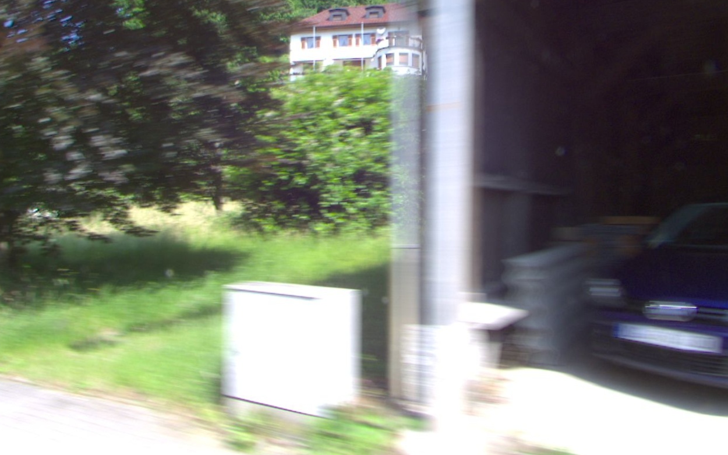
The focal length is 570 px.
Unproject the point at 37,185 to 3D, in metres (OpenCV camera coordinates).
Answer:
(-4.59, -0.56, 7.90)

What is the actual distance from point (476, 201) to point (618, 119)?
7.71m

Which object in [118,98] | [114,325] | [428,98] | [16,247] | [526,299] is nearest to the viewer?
[428,98]

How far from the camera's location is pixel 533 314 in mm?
4990

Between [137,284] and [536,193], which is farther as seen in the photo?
[137,284]

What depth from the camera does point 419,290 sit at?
13.3 feet

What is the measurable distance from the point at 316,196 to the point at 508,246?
1138 centimetres

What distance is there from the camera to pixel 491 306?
491cm

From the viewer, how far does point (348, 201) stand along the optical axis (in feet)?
51.9

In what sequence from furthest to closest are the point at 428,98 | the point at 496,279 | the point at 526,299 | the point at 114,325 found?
the point at 114,325 → the point at 496,279 → the point at 526,299 → the point at 428,98

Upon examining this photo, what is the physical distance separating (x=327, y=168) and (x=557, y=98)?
28.5 ft

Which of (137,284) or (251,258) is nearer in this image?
(137,284)

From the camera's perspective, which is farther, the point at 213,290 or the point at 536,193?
the point at 213,290

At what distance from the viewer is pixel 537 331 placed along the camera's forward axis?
4.95m

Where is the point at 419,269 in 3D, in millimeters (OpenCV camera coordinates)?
(385, 285, 4040)

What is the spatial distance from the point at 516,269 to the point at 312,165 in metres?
10.3

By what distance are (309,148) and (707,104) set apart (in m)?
10.4

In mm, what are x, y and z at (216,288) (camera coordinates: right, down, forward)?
(-2429, 963, 9351)

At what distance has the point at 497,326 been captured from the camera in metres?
4.47

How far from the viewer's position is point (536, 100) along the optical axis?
666cm

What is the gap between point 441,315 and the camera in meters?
3.45

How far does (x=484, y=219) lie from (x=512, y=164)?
94 cm

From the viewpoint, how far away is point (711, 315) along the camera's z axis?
387 centimetres
